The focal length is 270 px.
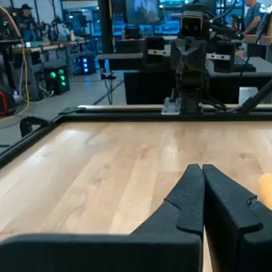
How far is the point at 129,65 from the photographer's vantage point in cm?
110.2

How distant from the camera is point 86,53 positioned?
496.1cm

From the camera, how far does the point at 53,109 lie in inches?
139.40

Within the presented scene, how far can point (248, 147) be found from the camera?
570mm

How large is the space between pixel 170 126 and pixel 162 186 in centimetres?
30.6

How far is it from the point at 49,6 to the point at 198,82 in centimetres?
478.3

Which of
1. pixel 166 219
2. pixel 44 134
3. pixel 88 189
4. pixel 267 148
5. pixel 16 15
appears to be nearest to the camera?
pixel 166 219

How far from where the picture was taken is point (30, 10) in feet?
13.96

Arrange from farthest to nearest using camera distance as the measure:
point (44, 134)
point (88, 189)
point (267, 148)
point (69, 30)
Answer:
point (69, 30), point (44, 134), point (267, 148), point (88, 189)

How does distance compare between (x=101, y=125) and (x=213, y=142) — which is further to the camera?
(x=101, y=125)

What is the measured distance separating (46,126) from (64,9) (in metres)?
4.69

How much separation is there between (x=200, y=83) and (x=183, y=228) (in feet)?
2.26

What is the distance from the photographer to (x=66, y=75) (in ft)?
14.24

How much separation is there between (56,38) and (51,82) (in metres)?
0.86

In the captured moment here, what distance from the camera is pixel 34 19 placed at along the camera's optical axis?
4.58 m

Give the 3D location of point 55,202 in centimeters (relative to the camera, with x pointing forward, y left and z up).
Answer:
(45.2, 12.5, -10.5)

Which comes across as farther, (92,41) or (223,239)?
(92,41)

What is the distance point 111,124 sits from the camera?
0.81m

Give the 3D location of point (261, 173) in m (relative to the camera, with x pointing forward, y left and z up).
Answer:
(0.460, -0.224, -0.068)

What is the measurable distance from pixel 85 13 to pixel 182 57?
4.79 m

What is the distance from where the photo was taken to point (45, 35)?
444.6 cm

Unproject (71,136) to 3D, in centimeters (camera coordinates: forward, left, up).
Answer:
(73.3, 16.3, -0.2)
